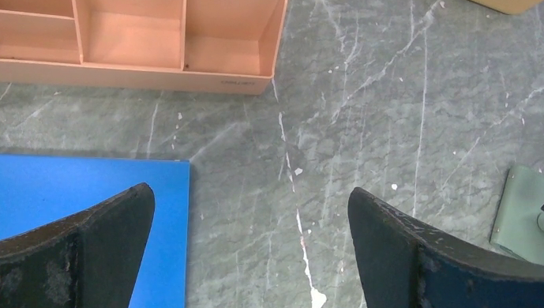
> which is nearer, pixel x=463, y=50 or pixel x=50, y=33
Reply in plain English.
Of pixel x=463, y=50 and pixel x=50, y=33, the camera is closer to pixel x=50, y=33.
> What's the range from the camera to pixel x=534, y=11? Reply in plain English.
The depth of pixel x=534, y=11 is 51.0 centimetres.
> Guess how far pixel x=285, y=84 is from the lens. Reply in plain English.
The camera is separated from pixel x=285, y=84 by 36.5 centimetres.
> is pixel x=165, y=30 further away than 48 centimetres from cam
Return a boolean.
false
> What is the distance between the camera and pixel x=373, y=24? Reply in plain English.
From where the picture was taken, pixel x=373, y=24 is about 41.6 centimetres away.
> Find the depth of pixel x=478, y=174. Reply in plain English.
Along the camera's viewing axis, pixel x=478, y=174 is 41.5 centimetres out.
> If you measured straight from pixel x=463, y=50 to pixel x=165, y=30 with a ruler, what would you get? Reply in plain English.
Pixel x=463, y=50 and pixel x=165, y=30 are 37.9 centimetres apart.
